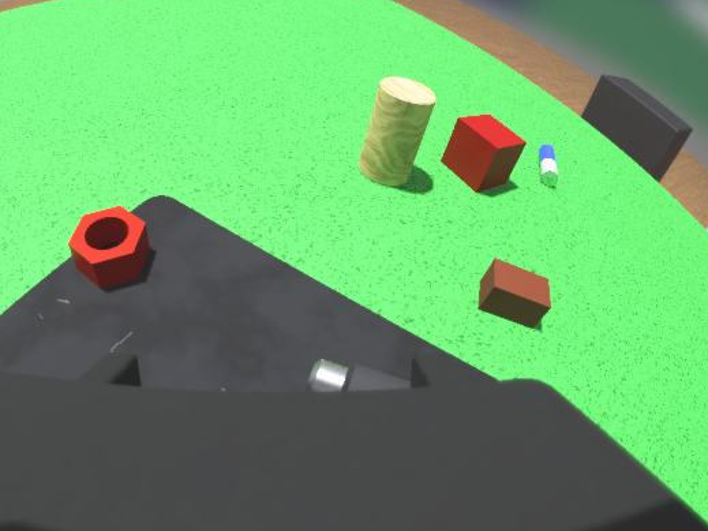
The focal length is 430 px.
nearest to cam (the cylinder located at (396, 130)|the nut located at (104, 234)): the nut
additional distance the battery located at (547, 165) beyond the block located at (514, 294): 12 centimetres
depth offset pixel (179, 208) relative to pixel (152, 313): 4 centimetres
pixel (358, 4) depth (from camera): 59 centimetres
the battery located at (547, 165) distance from the nut located at (104, 234): 31 centimetres
